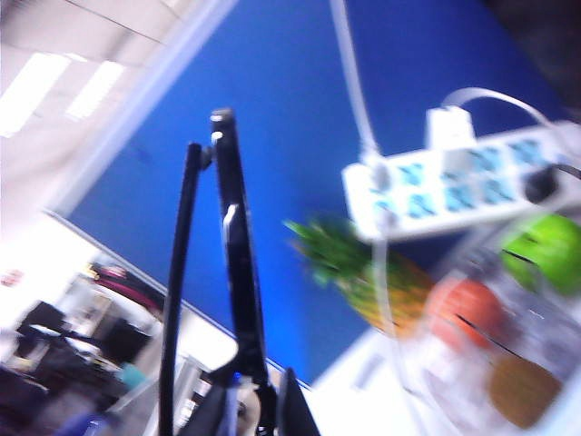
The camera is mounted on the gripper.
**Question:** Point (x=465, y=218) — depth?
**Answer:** 46.6 centimetres.

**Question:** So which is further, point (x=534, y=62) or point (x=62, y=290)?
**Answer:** Point (x=62, y=290).

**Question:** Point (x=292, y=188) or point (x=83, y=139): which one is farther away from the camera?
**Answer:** Point (x=83, y=139).

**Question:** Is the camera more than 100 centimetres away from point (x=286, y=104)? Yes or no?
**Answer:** No.

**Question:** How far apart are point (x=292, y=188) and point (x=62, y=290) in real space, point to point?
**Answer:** 478.3 centimetres.

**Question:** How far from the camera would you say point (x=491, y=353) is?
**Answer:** 37.7 centimetres.

